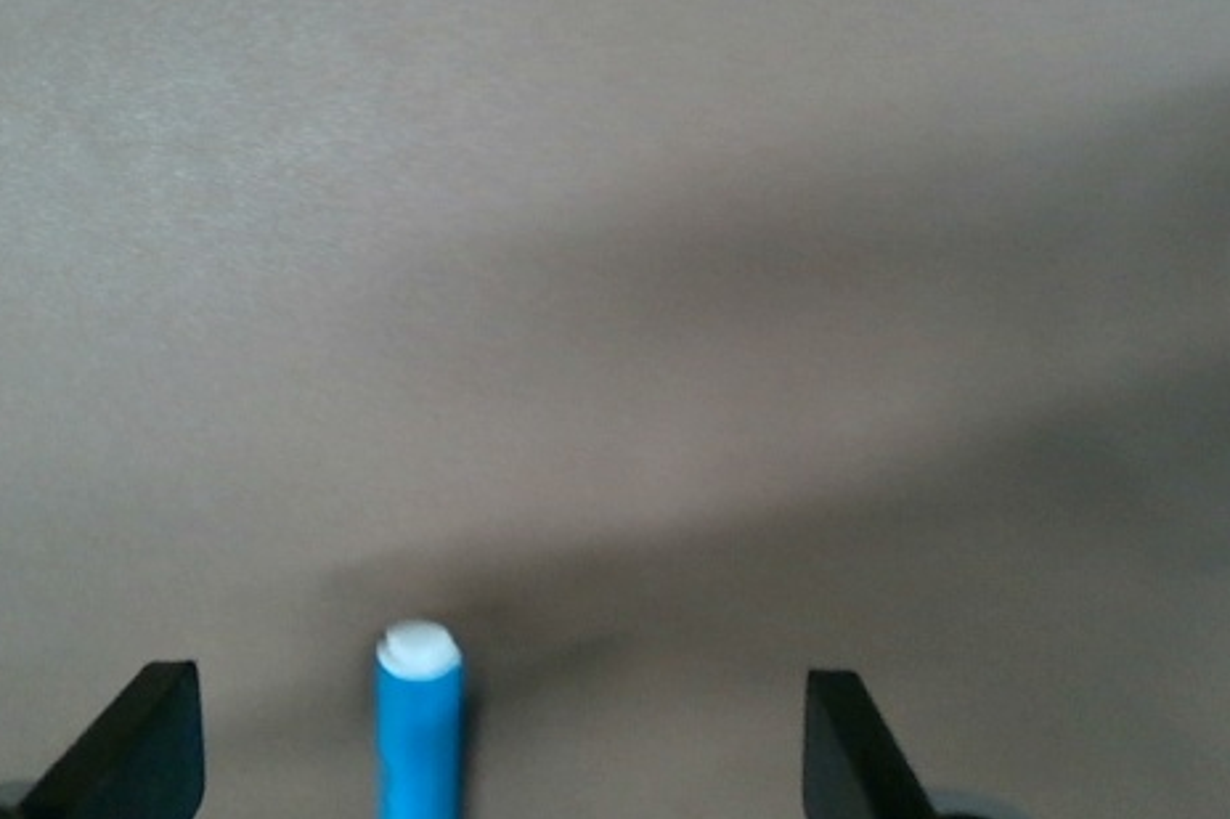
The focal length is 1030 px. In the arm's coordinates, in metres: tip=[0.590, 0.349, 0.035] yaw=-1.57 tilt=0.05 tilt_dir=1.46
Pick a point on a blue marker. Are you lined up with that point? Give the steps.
Blue marker: pixel (420, 661)
Where the gripper would land: (534, 601)
Error right in the picture ≈ -0.021 m
Error up in the picture ≈ -0.008 m
Picture right, in the arm's axes = (cos(yaw), sin(yaw)) = (cos(-1.57), sin(-1.57)) = (0.001, -1.000)
Picture up, in the arm's axes = (-sin(yaw), cos(yaw)) = (1.000, 0.001)
Move = error right × picture right + error up × picture up = -0.021 × (0.001, -1.000) + (-0.008) × (1.000, 0.001) = (-0.008, 0.021) m
Target = tip + move = (0.590, 0.349) + (-0.008, 0.021) = (0.582, 0.370) m
Length of the move = √((-0.008)² + 0.021²) = 0.022 m
Lined up (within 0.02 m)? 0.022 ≥ 0.02, so no
